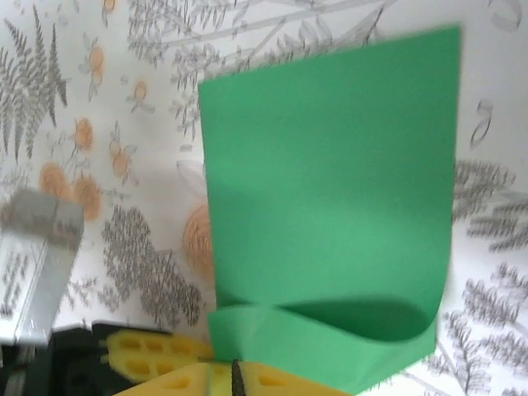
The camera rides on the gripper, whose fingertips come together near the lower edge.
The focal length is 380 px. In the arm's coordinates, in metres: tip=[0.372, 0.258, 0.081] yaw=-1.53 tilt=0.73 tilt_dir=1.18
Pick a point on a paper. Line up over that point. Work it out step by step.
Paper: at (334, 176)
Where the gripper would land: (335, 303)
Gap right in the image ≈ -0.002 m
Gap up in the image ≈ 0.048 m
Image right, in the arm's axes = (cos(yaw), sin(yaw)) = (cos(-1.53), sin(-1.53)) = (0.041, -0.999)
Image up, in the arm's axes = (-sin(yaw), cos(yaw)) = (0.999, 0.041)
Move = gap right * image right + gap up * image up = -0.002 * (0.041, -0.999) + 0.048 * (0.999, 0.041) = (0.048, 0.004) m
Target = tip + move = (0.372, 0.258) + (0.048, 0.004) = (0.420, 0.262) m
Length of the move = sqrt(0.048^2 + 0.004^2) = 0.048 m
Lined up to begin with (within 0.02 m)? 0.048 >= 0.02, so no
